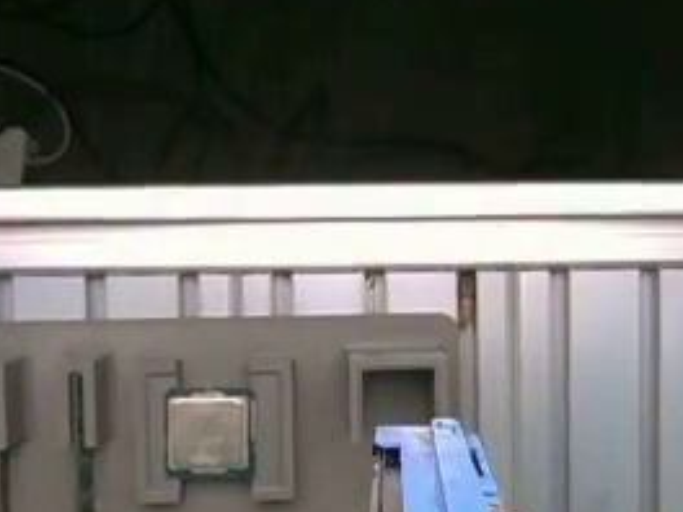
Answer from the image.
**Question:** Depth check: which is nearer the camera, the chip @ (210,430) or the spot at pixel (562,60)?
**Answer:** chip @ (210,430)

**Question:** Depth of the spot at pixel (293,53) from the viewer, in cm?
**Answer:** 128.1

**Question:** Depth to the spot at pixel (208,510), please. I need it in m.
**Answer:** 0.431

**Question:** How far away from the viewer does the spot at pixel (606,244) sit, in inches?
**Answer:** 17.4

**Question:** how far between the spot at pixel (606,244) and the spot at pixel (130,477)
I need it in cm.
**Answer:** 22.6

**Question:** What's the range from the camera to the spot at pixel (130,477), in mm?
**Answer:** 432

